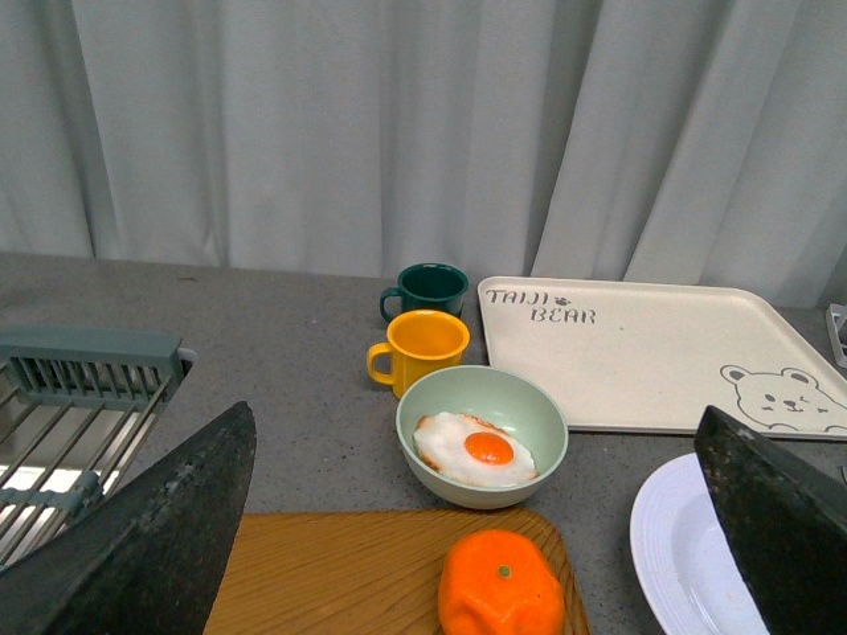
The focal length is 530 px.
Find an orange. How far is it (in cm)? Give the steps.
Pixel: (498, 588)
Endpoints: (440, 582), (559, 582)
Size in pixels = 559 - 440 = 119 px
Actual size ≈ 6.8 cm
Depth = focal length * actual size / size in pixels = 530 * 6.8 / 119 = 30.3 cm
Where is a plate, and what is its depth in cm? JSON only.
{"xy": [683, 598], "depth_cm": 33.1}
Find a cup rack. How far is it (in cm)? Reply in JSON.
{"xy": [84, 390], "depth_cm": 59.3}
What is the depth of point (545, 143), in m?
0.612
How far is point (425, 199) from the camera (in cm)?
65.7
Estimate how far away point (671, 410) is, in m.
0.520
